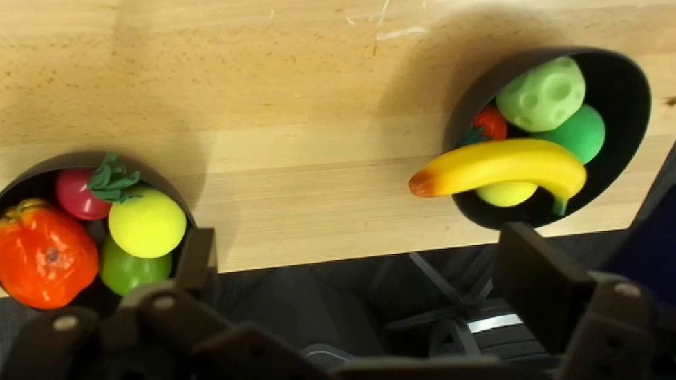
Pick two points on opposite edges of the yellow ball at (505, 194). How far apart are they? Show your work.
Physical span: about 4.9 cm
Edges: (476, 194), (532, 194)
Span in the image = 532 - 476 = 56 px
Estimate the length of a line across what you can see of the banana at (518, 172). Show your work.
Physical span: about 13.5 cm
Edges: (431, 161), (585, 181)
Span in the image = sqrt((585 - 431)^2 + (181 - 161)^2) = 155 px
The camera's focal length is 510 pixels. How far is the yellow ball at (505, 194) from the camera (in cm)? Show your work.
Depth = focal length * physical span / span in the image = 510 * 4.9 / 56 = 44.6 cm
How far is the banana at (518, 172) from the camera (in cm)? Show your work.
Depth = focal length * physical span / span in the image = 510 * 13.5 / 155 = 44.4 cm
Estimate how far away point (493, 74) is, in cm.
41.1
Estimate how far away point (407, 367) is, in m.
0.093
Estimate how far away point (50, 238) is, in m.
0.413
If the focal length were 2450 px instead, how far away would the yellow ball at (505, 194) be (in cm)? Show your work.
Depth = focal length * physical span / span in the image = 2450 * 4.9 / 56 = 214.4 cm
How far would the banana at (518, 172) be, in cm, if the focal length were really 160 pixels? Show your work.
Depth = focal length * physical span / span in the image = 160 * 13.5 / 155 = 13.9 cm
